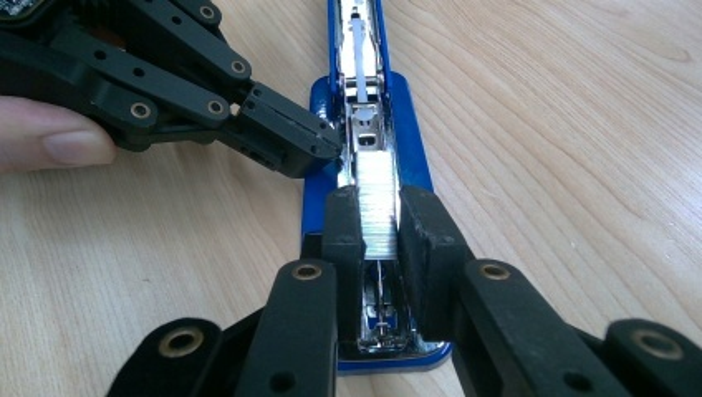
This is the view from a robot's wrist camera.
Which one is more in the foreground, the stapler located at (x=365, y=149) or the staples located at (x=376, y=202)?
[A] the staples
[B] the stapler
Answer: A
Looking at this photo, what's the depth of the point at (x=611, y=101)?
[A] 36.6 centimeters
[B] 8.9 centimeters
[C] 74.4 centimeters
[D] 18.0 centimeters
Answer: D
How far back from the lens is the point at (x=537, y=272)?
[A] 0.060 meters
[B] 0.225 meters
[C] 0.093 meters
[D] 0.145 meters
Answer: D
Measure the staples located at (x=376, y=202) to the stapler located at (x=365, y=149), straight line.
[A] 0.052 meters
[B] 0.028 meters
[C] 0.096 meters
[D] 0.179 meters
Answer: B
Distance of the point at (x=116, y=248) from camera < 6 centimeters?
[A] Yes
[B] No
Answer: B
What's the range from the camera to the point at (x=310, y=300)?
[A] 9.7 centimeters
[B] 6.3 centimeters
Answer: B
